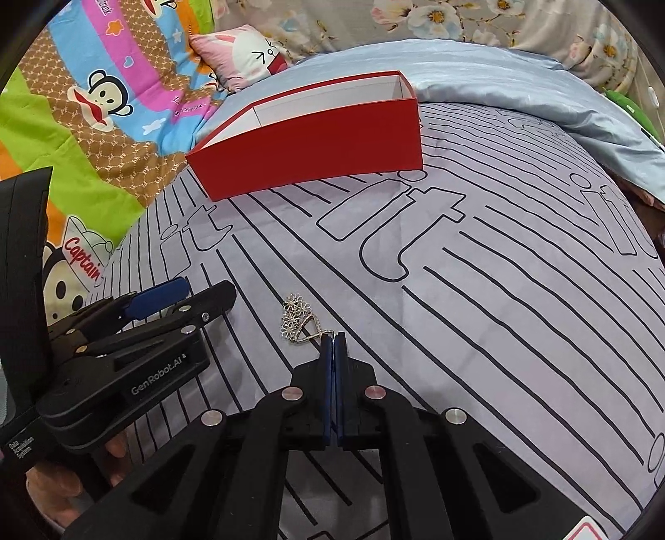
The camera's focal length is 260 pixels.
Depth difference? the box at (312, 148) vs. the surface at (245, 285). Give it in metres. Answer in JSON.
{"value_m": 0.026}
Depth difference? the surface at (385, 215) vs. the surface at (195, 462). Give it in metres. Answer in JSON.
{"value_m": 0.131}
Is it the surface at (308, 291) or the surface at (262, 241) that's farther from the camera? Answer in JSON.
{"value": "surface at (262, 241)"}
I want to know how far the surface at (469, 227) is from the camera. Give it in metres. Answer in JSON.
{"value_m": 0.151}
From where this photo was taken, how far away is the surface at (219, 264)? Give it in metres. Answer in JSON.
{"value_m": 0.193}
